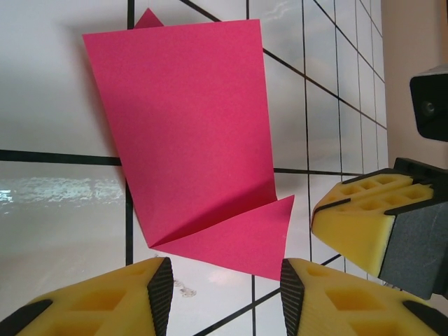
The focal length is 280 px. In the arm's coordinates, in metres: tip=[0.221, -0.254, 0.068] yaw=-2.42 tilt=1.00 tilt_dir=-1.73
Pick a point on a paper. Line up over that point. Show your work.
Paper: at (183, 87)
Spot straight below the gripper: (130, 249)
Gap right in the picture ~ 0.014 m
Gap up in the picture ~ 0.080 m
Picture right, in the arm's axes = (cos(yaw), sin(yaw)) = (cos(-2.42), sin(-2.42)) = (-0.751, -0.661)
Picture up, in the arm's axes = (-sin(yaw), cos(yaw)) = (0.661, -0.751)
Move = gap right * picture right + gap up * picture up = 0.014 * (-0.751, -0.661) + 0.080 * (0.661, -0.751) = (0.042, -0.069) m
New position = tip + move = (0.221, -0.254) + (0.042, -0.069) = (0.263, -0.323) m
Distance to move = sqrt(0.042**2 + (-0.069)**2) = 0.081 m
Already lined up (within 0.02 m)? 0.081 >= 0.02, so no
